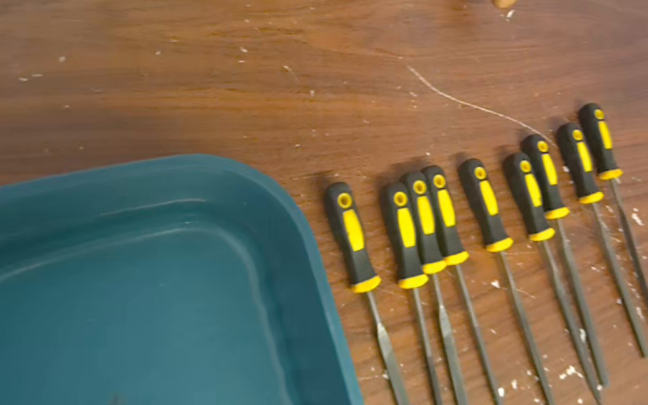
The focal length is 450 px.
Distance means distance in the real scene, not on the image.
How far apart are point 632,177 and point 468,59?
18.6cm

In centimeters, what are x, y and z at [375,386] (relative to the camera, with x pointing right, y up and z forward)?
(3.0, -9.7, 26.9)

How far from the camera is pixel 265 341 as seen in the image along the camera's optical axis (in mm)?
252

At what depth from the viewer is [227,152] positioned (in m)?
0.27

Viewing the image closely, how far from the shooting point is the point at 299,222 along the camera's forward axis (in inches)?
8.00

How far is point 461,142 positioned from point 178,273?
8.36 inches

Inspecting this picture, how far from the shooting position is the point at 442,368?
0.942 ft

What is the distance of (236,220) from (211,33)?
11.4cm

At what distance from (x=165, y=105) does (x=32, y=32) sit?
76mm

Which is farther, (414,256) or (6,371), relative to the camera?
(414,256)

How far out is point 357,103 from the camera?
1.008 ft

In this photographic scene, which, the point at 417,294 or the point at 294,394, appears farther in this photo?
the point at 417,294

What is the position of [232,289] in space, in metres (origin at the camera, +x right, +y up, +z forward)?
(-0.048, -0.043, 0.252)

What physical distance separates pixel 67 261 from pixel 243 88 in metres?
0.13

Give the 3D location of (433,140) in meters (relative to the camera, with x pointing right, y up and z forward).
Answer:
(0.080, 0.042, 0.324)

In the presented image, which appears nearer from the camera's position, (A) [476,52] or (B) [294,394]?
(B) [294,394]

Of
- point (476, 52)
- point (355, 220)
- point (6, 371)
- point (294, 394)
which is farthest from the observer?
point (476, 52)

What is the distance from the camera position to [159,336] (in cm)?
23.4

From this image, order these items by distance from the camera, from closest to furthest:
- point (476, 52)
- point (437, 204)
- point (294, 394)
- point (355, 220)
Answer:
point (294, 394)
point (355, 220)
point (437, 204)
point (476, 52)

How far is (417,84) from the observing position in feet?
1.08

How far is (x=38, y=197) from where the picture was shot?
7.06 inches

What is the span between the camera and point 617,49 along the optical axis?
0.43m

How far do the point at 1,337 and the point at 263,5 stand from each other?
0.22 meters
